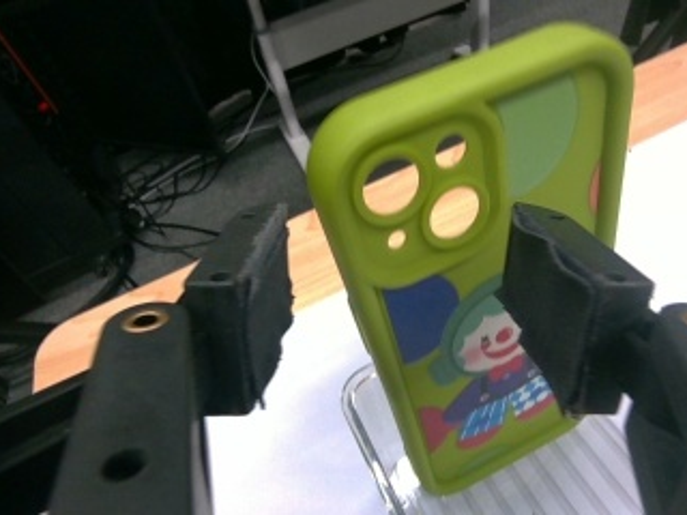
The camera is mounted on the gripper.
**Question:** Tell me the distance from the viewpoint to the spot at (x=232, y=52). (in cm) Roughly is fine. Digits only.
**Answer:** 171

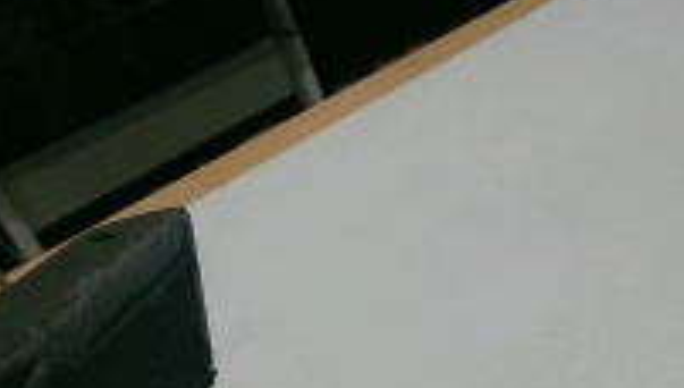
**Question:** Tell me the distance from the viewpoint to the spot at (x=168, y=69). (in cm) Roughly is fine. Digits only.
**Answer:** 199

